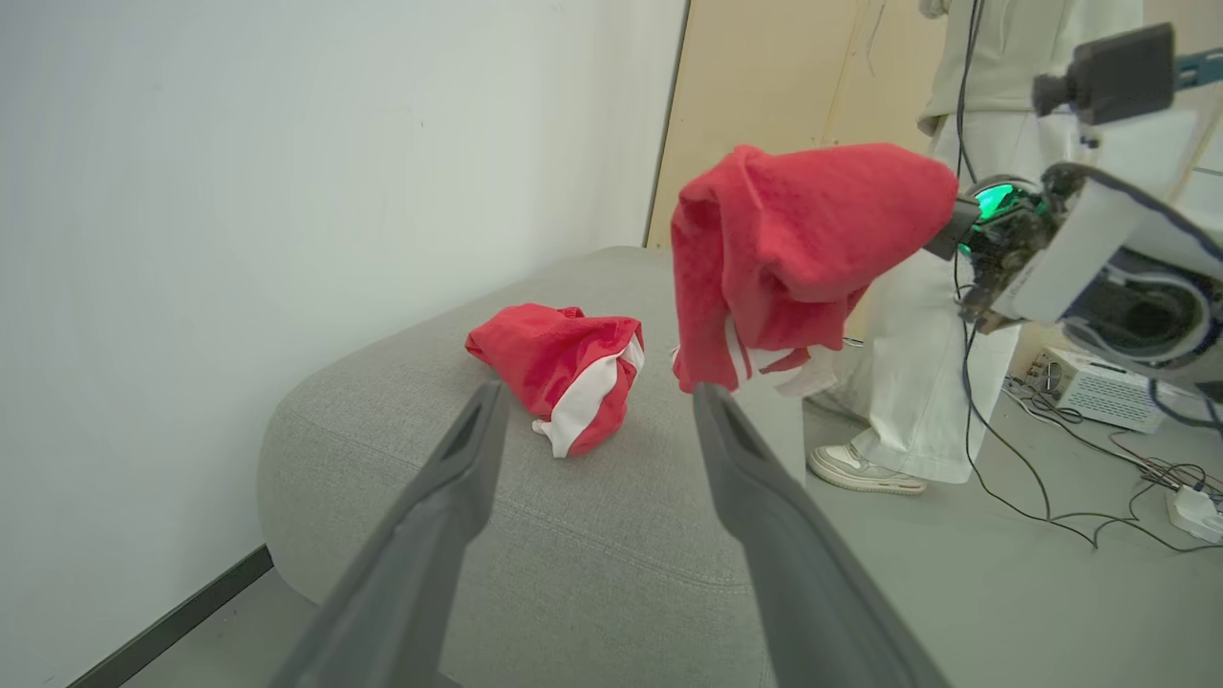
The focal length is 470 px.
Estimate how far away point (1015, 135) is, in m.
0.67
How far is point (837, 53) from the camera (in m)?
1.51
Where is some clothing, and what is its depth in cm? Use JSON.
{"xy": [1034, 32], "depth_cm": 62.0}
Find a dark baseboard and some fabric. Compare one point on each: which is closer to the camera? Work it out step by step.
Dark baseboard: pixel (150, 643), depth ~ 48.5 cm
Fabric: pixel (567, 356), depth ~ 41.1 cm
Comparison: 41.1 < 48.5
Answer: fabric
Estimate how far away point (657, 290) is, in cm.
89.0
